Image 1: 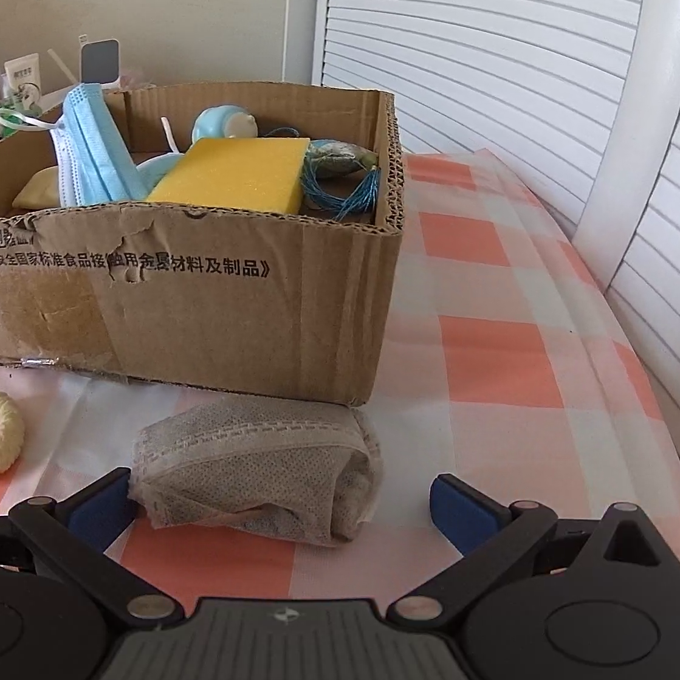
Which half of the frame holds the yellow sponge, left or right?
Left.
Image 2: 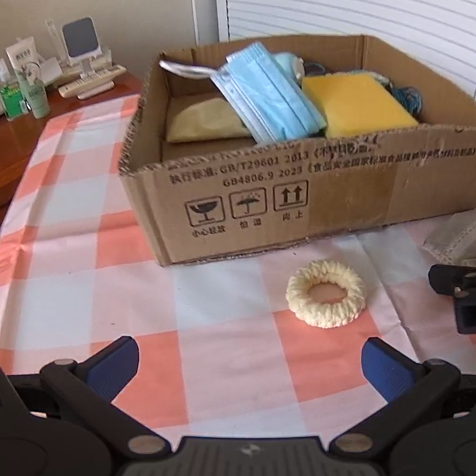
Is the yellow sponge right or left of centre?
Right.
